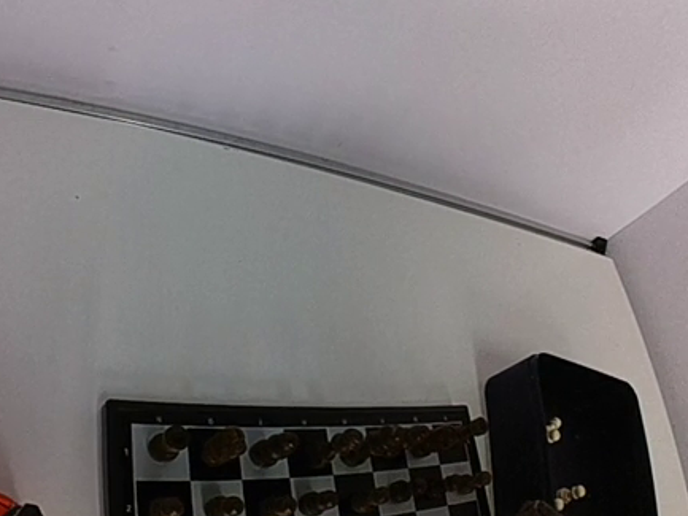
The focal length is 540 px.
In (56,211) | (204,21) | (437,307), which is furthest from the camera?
(437,307)

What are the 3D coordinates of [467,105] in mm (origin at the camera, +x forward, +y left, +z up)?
(512, -124, 149)

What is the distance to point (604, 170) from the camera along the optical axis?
651 millimetres

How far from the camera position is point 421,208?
0.56m

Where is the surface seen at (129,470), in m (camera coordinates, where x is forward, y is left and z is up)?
(0.261, 0.114, -0.116)

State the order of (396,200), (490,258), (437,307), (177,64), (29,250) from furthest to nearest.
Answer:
(490,258)
(396,200)
(437,307)
(177,64)
(29,250)

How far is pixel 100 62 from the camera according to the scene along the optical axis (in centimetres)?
38.2

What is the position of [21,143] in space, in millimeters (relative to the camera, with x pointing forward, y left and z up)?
(341, 234, 86)

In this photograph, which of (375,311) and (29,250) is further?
(375,311)

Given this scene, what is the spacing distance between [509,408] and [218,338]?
0.25 meters

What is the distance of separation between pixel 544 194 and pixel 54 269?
0.58m

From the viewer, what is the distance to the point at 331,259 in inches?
17.65

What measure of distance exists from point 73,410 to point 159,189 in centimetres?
18.3

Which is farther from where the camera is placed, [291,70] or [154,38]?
[291,70]

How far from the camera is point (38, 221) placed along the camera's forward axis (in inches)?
12.59

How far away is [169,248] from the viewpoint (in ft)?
1.21

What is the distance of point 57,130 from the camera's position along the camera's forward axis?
1.198 ft

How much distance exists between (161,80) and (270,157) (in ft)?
0.40

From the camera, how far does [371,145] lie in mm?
538

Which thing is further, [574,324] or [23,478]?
[574,324]

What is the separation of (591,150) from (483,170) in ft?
0.47

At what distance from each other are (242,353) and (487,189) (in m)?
0.40

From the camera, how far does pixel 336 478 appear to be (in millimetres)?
327
